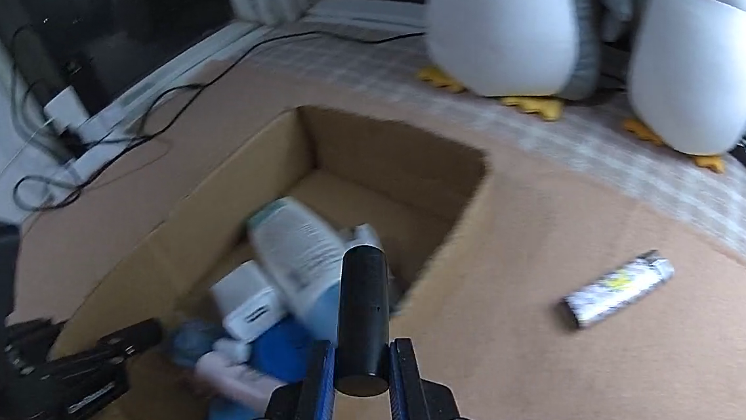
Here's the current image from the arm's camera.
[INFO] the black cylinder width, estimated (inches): 0.6
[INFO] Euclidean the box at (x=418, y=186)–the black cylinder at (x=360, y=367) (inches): 7.1
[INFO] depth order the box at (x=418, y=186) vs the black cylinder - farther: box
